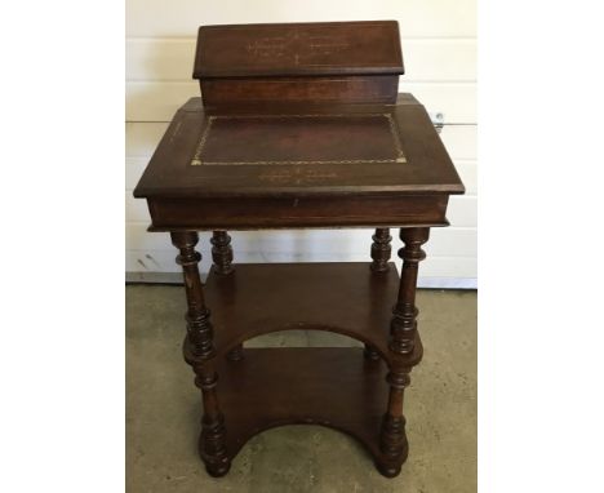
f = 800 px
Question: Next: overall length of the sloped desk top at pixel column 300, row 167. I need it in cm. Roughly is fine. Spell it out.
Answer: fifty-two centimetres

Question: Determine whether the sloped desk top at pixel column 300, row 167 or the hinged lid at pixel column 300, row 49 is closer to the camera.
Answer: the sloped desk top

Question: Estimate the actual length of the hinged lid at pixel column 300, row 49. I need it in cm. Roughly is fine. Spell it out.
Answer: thirty-nine centimetres

